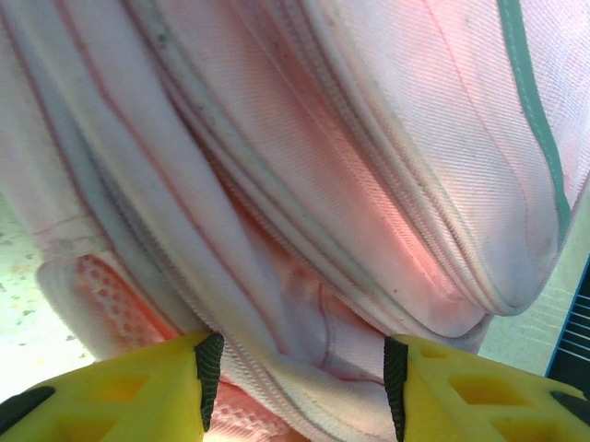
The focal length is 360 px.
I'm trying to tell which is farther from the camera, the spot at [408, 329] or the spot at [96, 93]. The spot at [408, 329]
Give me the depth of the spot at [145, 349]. Roughly 3.1 inches
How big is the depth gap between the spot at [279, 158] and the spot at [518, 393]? Roughly 1.2 inches
